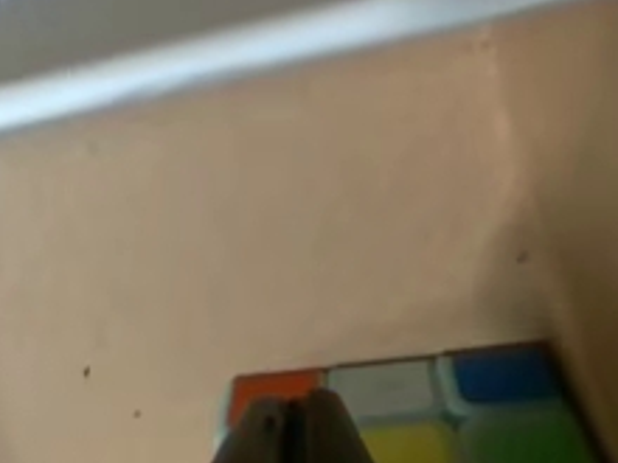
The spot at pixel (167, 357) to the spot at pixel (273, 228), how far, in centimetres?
3.2

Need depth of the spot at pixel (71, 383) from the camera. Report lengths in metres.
0.168

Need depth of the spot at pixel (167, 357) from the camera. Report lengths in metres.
0.166

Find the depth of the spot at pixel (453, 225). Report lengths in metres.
0.155

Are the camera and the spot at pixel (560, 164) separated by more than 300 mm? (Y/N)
N

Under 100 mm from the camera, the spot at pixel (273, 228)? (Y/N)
N

